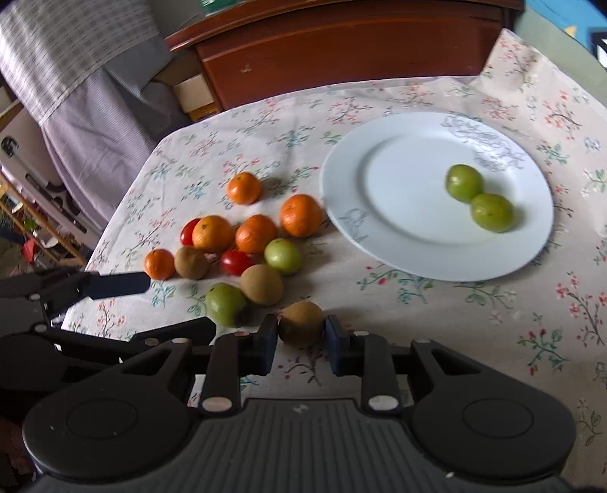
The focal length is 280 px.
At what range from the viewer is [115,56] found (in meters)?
0.38

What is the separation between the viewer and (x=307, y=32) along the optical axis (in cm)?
28.0

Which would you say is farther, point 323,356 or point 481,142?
point 481,142

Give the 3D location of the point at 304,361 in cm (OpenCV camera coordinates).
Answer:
(0.3, 6.5, 16.4)

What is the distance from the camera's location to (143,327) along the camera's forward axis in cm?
21.2

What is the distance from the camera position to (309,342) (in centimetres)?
14.2

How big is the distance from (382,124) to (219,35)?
256 mm

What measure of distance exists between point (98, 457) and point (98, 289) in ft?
0.58

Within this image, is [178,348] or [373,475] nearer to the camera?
[373,475]

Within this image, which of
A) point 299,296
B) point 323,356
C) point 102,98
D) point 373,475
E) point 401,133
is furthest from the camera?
point 102,98

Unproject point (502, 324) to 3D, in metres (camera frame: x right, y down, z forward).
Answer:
(0.126, 0.043, 0.139)

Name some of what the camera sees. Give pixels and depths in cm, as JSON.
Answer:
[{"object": "brown round fruit", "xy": [301, 322], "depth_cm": 13.7}]

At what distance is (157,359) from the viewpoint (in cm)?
7.8

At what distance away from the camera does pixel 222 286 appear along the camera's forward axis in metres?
0.19

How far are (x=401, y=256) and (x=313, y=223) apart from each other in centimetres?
6.9

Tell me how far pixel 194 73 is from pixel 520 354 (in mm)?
774

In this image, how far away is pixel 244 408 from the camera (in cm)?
5.7

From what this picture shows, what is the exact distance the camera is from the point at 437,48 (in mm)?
265
